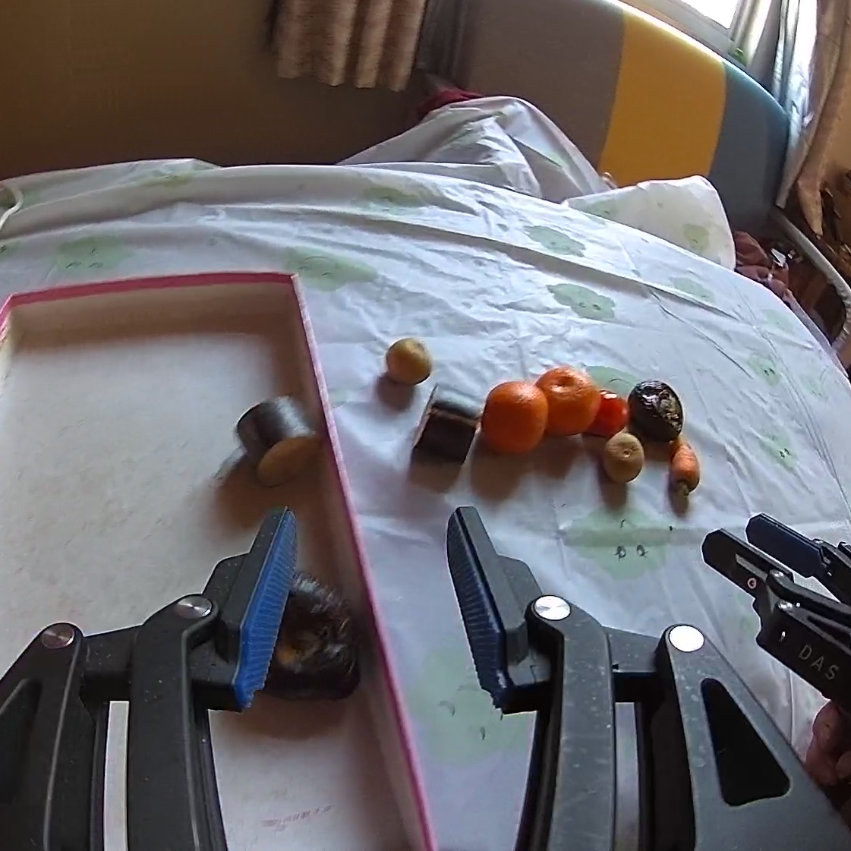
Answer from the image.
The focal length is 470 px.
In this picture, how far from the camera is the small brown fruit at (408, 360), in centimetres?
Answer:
Maybe 25.5 centimetres.
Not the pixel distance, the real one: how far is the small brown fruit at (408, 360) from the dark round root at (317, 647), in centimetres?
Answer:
My estimate is 15.9 centimetres.
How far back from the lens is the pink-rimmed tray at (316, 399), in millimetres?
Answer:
Close to 215 millimetres.
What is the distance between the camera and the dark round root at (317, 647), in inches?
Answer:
It's roughly 5.6 inches from the lens.
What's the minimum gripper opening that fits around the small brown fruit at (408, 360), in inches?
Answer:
The small brown fruit at (408, 360): about 1.0 inches.
